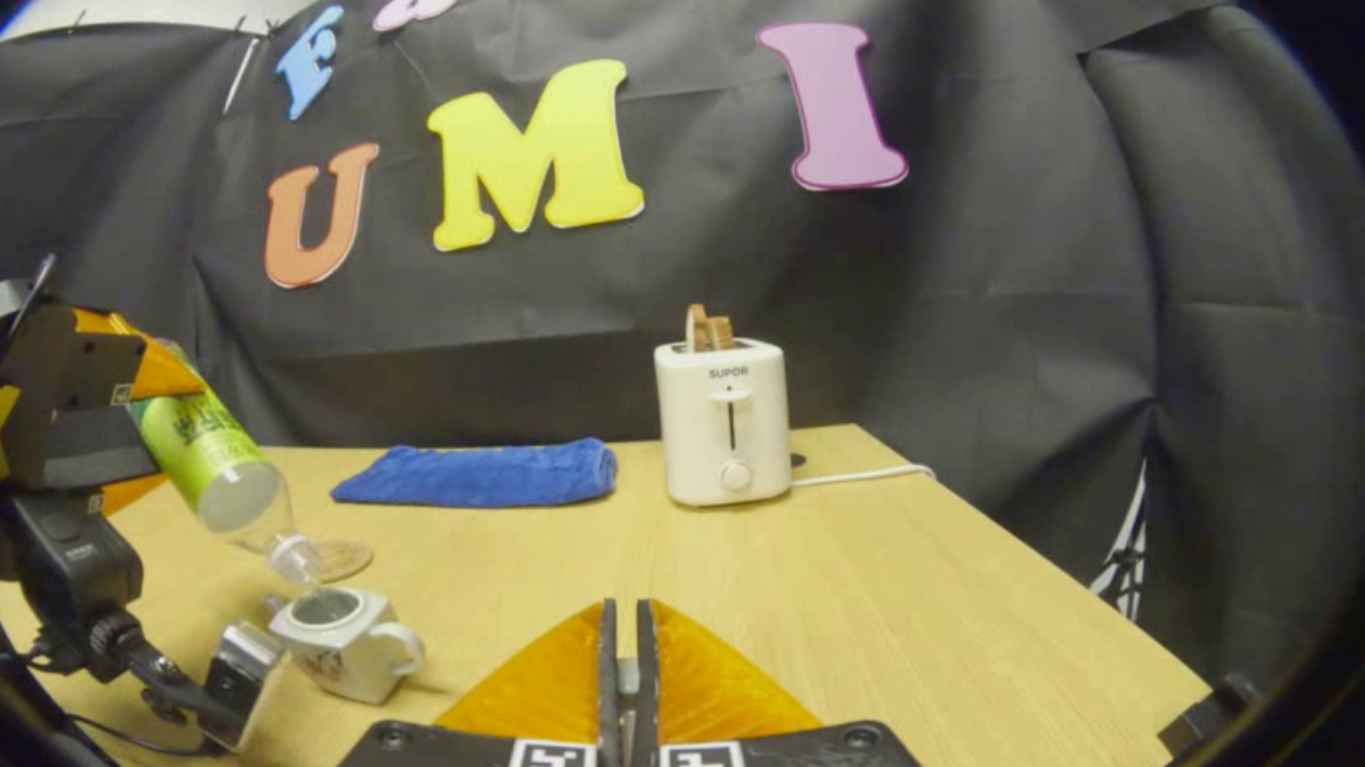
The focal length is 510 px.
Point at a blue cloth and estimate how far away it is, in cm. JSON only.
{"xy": [477, 476], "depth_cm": 58.3}
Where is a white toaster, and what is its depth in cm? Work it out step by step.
Position in the image: (718, 385)
Opposite edges: (661, 426), (787, 416)
Size in pixels = sqrt((787 - 661)^2 + (426 - 416)^2) = 126 px
Actual size ≈ 12.0 cm
Depth = focal length * actual size / size in pixels = 510 * 12.0 / 126 = 48.6 cm
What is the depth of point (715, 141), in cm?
62.8
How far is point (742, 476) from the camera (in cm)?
46.0
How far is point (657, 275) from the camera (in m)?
0.684
